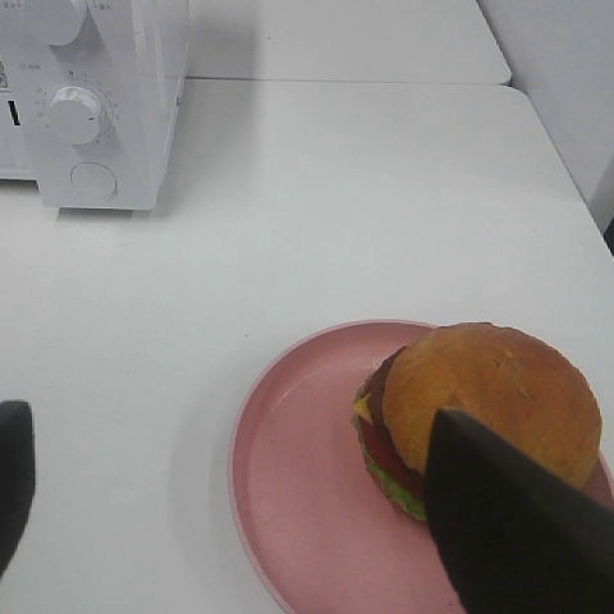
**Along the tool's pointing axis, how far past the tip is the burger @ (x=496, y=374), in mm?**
152 mm.

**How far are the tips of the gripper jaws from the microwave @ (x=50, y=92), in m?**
0.384 m.

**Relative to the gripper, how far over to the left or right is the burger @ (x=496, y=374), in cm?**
Right by 12.0 cm.

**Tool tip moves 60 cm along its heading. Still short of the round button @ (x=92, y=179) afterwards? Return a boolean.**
False

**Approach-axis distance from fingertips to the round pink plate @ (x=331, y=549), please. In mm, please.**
159 mm.

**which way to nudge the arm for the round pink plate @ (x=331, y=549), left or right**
Right.

